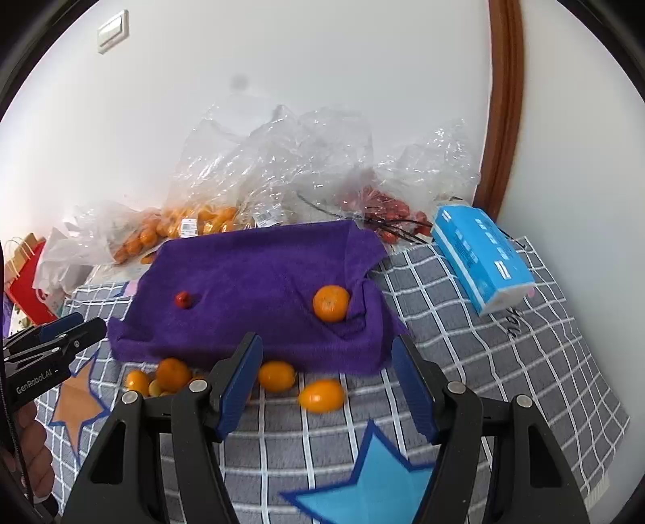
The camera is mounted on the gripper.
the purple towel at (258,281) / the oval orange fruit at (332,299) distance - 5 in
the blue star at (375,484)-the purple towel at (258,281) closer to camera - The blue star
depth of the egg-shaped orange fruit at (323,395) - 8 in
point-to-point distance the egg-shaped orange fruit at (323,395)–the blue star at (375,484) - 4 in
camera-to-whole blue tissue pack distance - 9 in
